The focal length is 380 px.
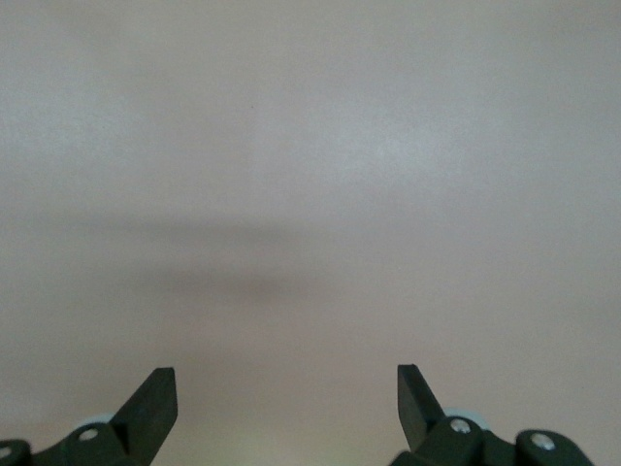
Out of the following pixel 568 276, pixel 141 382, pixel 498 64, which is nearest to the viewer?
pixel 498 64

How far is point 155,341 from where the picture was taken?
25.63 inches

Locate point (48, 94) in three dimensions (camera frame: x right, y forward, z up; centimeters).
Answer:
(-42.6, 59.8, 22.5)

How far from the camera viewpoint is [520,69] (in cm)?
56.8

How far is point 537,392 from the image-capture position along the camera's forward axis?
2.101 ft

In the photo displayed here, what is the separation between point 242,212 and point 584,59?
0.58 metres

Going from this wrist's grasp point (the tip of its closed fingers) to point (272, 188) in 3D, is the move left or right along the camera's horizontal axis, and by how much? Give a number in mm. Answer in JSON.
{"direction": "left", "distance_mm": 55}

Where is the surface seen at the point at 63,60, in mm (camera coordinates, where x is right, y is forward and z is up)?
(-395, 590, 276)

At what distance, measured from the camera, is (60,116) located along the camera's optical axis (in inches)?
23.71

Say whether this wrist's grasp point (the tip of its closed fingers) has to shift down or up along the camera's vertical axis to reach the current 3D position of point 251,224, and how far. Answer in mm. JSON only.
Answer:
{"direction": "up", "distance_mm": 76}

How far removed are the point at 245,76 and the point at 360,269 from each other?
1.173ft

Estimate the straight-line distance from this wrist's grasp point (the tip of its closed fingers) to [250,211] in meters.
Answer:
0.47

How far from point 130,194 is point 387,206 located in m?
0.42

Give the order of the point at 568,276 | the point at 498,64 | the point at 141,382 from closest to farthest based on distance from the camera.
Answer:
the point at 498,64 < the point at 568,276 < the point at 141,382

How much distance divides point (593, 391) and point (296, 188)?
2.008 ft

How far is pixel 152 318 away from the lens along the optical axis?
0.65m

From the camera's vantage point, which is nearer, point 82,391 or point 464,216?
point 464,216

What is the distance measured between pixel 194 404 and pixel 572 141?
0.77 meters

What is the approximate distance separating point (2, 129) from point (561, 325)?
38.50 inches

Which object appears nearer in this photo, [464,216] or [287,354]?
[464,216]

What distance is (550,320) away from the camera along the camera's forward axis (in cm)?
62.2

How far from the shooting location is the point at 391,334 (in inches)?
25.01

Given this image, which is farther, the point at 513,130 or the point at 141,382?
the point at 141,382

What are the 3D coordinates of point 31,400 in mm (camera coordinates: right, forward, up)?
(-508, 673, -300)

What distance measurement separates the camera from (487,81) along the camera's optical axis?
57.2 cm

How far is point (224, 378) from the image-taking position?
0.66 m

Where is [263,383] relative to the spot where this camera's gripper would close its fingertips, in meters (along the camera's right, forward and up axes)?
(-0.076, 0.492, -0.202)
